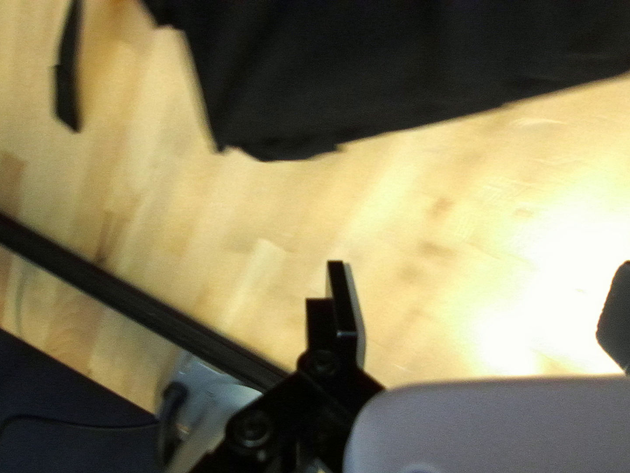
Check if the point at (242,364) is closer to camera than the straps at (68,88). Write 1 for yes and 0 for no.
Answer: 0
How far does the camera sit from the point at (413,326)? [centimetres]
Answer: 39.0
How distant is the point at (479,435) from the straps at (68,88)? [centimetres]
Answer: 40.0
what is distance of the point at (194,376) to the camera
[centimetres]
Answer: 46.4
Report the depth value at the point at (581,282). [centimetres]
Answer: 34.4
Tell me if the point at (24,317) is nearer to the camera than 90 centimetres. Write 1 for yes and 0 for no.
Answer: 1
